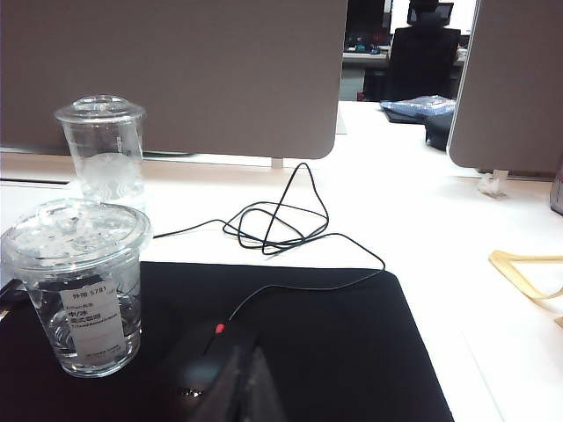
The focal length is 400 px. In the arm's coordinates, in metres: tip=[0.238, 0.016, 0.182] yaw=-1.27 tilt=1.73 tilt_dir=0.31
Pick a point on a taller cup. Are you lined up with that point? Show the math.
Taller cup: pixel (102, 125)
Going straight down, the gripper lands: below the picture
Gap right in the picture ≈ -0.196 m
Gap up in the picture ≈ 0.354 m
Picture right, in the arm's axes = (cos(yaw), sin(yaw)) = (cos(-1.27), sin(-1.27)) = (0.296, -0.955)
Picture up, in the arm's axes = (-sin(yaw), cos(yaw)) = (0.955, 0.296)
Move = gap right × picture right + gap up × picture up = -0.196 × (0.296, -0.955) + 0.354 × (0.955, 0.296) = (0.280, 0.292) m
New position = tip + move = (0.238, 0.016) + (0.280, 0.292) = (0.518, 0.308) m
Length of the move = √(0.280² + 0.292²) = 0.405 m
Lined up (within 0.02 m)? 0.405 ≥ 0.02, so no
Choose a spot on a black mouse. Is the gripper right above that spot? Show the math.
Black mouse: pixel (186, 375)
Going straight down, the gripper lands: below the picture
Gap right in the picture ≈ -0.055 m
Gap up in the picture ≈ 0.128 m
Picture right, in the arm's axes = (cos(yaw), sin(yaw)) = (cos(-1.27), sin(-1.27)) = (0.296, -0.955)
Picture up, in the arm's axes = (-sin(yaw), cos(yaw)) = (0.955, 0.296)
Move = gap right × picture right + gap up × picture up = -0.055 × (0.296, -0.955) + 0.128 × (0.955, 0.296) = (0.106, 0.090) m
New position = tip + move = (0.238, 0.016) + (0.106, 0.090) = (0.344, 0.106) m
Length of the move = √(0.106² + 0.090²) = 0.139 m
Lined up (within 0.02 m)? 0.139 ≥ 0.02, so no
